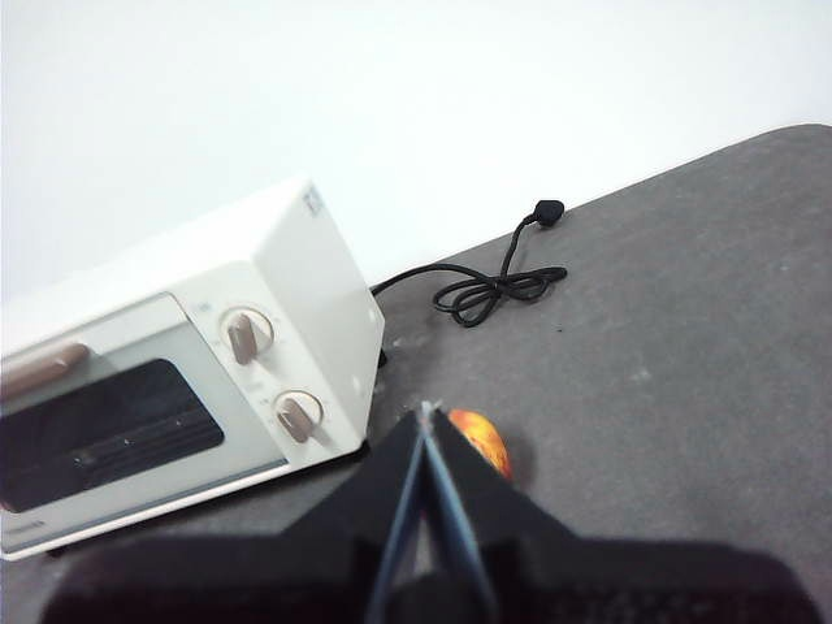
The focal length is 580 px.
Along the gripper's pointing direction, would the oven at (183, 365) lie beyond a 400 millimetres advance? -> nope
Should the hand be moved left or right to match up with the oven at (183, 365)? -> left
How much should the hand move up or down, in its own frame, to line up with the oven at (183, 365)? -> down: 119 millimetres
